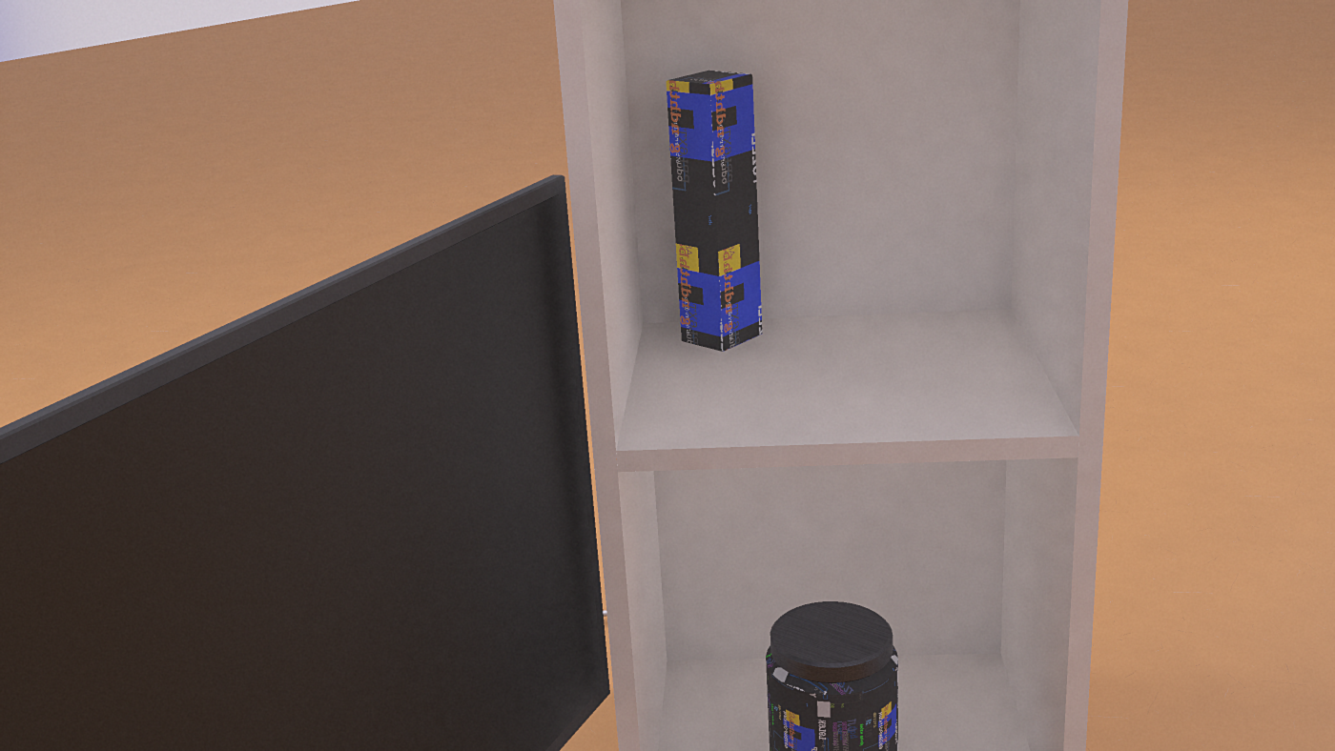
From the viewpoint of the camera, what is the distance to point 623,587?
2.825 ft

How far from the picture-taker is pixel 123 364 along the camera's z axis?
193.9 centimetres

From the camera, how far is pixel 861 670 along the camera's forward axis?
0.897 m

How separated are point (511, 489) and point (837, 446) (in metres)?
0.191

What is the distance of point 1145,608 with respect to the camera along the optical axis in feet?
3.935

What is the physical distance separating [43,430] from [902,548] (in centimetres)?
73.3

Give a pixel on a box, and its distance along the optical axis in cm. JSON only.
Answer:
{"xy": [715, 207], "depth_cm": 93.4}

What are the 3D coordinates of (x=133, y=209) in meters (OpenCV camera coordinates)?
(-1.063, -0.331, 2.802)

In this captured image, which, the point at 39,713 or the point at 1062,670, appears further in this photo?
the point at 1062,670

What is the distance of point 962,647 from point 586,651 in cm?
37.9

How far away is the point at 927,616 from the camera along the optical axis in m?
1.116

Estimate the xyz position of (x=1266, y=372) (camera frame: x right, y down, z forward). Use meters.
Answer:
(0.710, -0.004, 1.669)

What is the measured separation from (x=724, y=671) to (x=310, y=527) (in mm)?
563

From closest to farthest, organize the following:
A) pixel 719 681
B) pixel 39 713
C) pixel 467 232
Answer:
pixel 39 713
pixel 467 232
pixel 719 681

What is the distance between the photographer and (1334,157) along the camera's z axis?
8.550 feet

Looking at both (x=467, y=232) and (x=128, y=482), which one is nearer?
(x=128, y=482)

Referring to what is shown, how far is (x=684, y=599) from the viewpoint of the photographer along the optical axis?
44.19 inches

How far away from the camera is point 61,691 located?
512 millimetres
